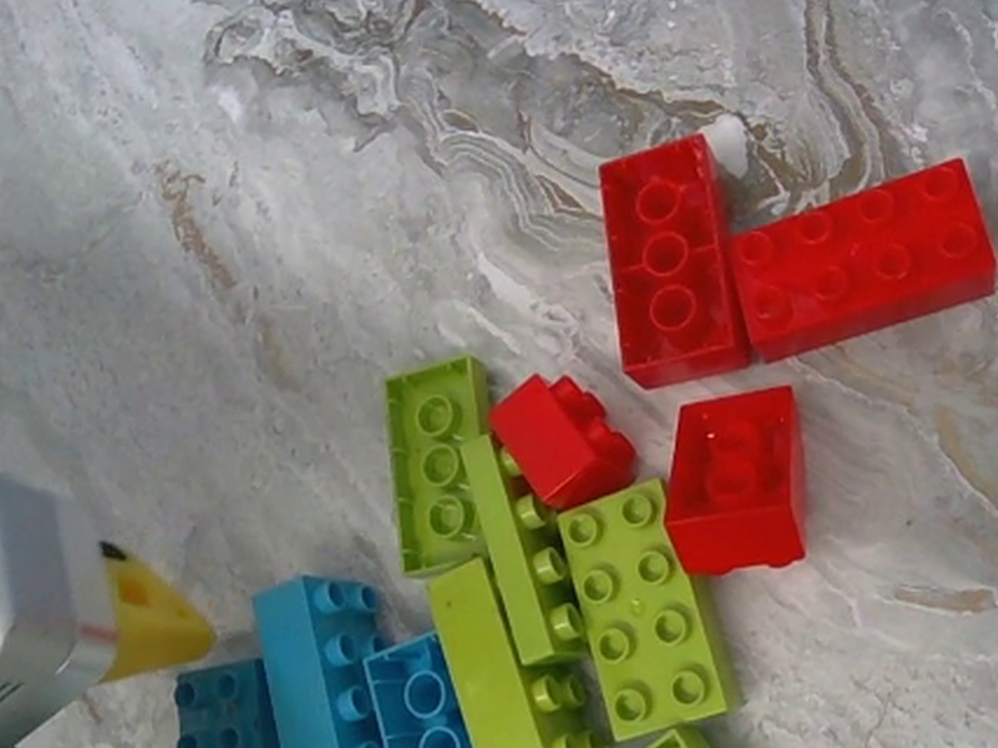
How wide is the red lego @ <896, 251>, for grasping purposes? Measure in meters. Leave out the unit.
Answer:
0.034
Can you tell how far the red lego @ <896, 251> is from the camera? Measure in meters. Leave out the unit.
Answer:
0.231
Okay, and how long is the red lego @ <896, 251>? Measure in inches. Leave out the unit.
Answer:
2.4
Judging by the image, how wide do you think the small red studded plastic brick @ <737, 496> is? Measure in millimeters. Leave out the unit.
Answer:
33
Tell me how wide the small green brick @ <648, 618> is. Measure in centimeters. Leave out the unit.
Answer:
3.3
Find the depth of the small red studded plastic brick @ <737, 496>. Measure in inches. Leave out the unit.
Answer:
9.0
